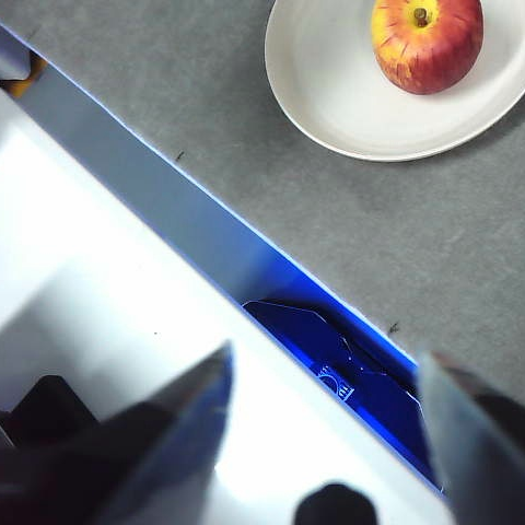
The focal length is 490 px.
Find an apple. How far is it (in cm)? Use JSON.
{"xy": [427, 41], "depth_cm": 29.7}
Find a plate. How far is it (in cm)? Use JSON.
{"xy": [330, 86], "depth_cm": 37.3}
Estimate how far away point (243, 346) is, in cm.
34.5
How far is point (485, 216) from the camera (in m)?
0.323
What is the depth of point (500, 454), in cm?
8.6
